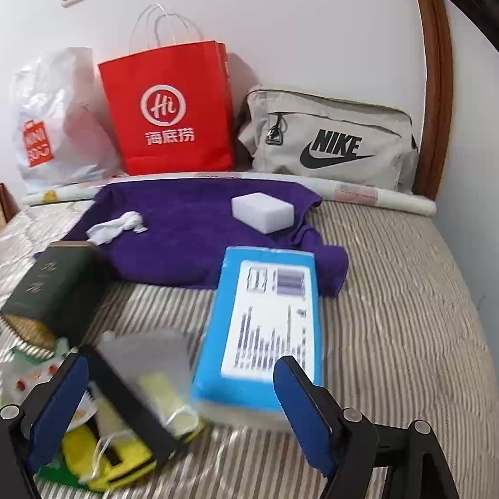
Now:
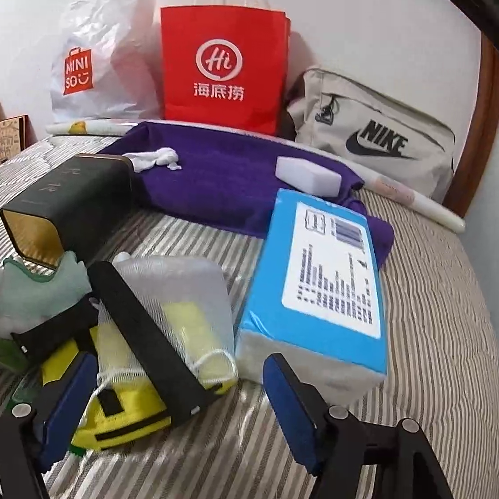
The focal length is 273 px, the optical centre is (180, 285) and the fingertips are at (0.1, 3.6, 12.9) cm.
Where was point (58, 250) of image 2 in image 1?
[53, 337]
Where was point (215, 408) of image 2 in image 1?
[194, 447]
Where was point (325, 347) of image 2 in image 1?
[261, 404]
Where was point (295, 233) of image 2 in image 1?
[237, 298]
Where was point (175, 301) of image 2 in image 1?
[148, 373]
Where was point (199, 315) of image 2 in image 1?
[167, 382]
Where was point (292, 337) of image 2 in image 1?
[232, 399]
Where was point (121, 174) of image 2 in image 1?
[91, 260]
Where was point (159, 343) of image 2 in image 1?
[139, 409]
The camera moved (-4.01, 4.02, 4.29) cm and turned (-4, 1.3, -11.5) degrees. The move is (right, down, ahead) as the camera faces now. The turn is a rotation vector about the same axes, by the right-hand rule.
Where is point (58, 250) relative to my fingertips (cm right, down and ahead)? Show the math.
Match in image 1: (53, 337)
Lens distortion: too large to triangulate
Estimated depth ≈ 20.8 cm
Right of the camera ≈ -10.0 cm
Down from the camera ≈ -2.9 cm
From the fingertips = (right, down, depth) − fingertips = (-10.0, -2.9, 20.8) − (0.1, 3.6, 12.9) = (-10.1, -6.5, 7.9) cm
Between the fingers? no
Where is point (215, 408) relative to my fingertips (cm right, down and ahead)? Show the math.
Match in image 1: (194, 447)
Lens distortion: too large to triangulate
Estimated depth ≈ 15.7 cm
Right of the camera ≈ 2.2 cm
Down from the camera ≈ 7.7 cm
From the fingertips = (right, down, depth) − fingertips = (2.2, 7.7, 15.7) − (0.1, 3.6, 12.9) = (2.1, 4.1, 2.8) cm
Between the fingers? no
